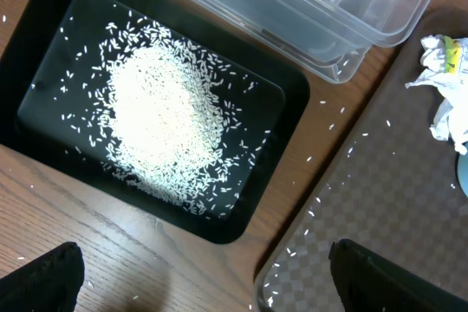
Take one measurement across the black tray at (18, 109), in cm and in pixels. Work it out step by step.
Real size ≈ 27.9 cm
Edges: (12, 38), (277, 162)
Size in the image = √((277 − 12)² + (162 − 38)²) = 293 px
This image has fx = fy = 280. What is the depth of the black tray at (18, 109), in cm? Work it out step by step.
Depth = focal length × real size ÷ size in the image = 280 × 27.9 ÷ 293 = 26.7 cm
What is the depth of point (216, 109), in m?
0.303
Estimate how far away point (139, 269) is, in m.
0.307
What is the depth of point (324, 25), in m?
0.237
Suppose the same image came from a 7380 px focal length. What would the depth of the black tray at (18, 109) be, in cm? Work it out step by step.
Depth = focal length × real size ÷ size in the image = 7380 × 27.9 ÷ 293 = 702.7 cm
